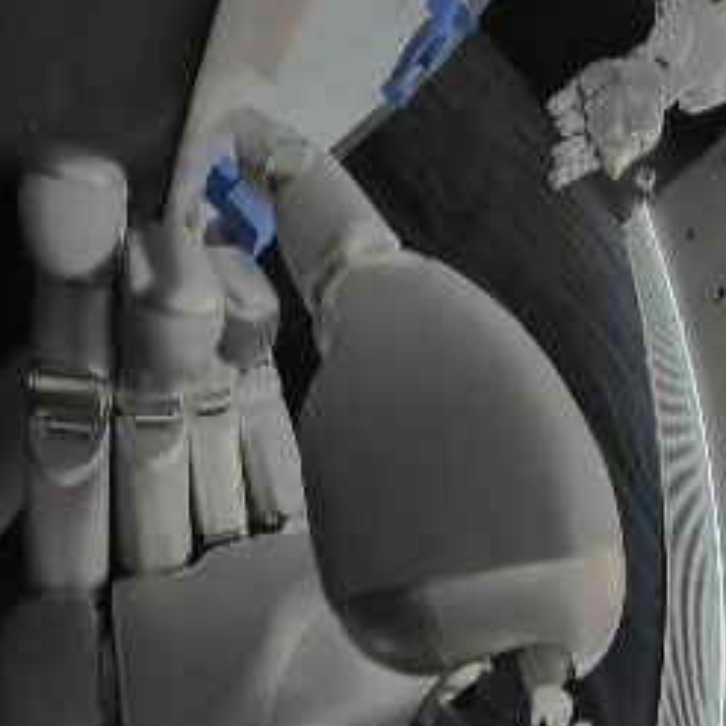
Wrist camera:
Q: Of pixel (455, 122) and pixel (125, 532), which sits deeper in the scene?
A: Of pixel (455, 122) and pixel (125, 532), the more remote from the camera is pixel (455, 122).
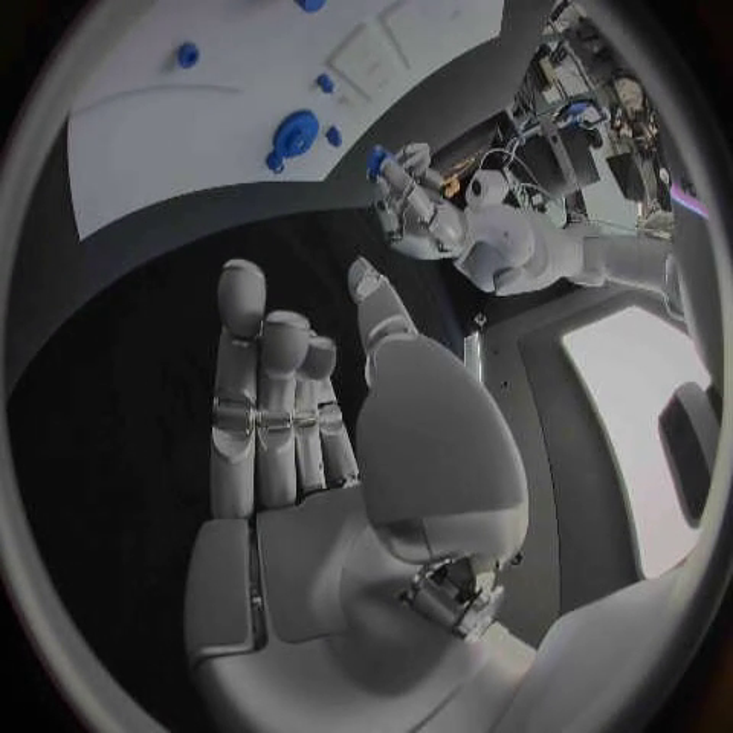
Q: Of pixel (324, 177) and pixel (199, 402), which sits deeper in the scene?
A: Of pixel (324, 177) and pixel (199, 402), the more remote from the camera is pixel (199, 402).
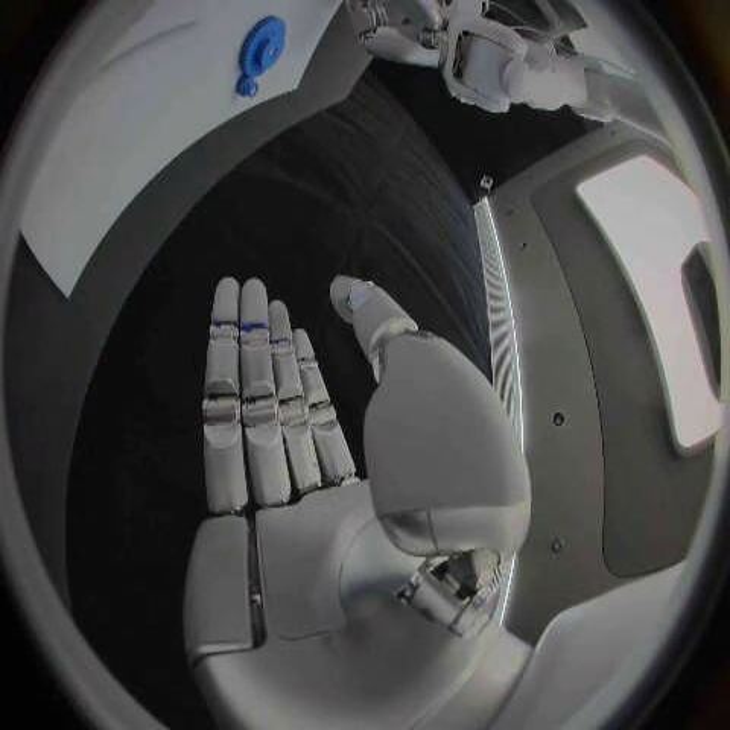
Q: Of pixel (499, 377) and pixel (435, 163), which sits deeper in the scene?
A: Of pixel (499, 377) and pixel (435, 163), the more remote from the camera is pixel (435, 163).
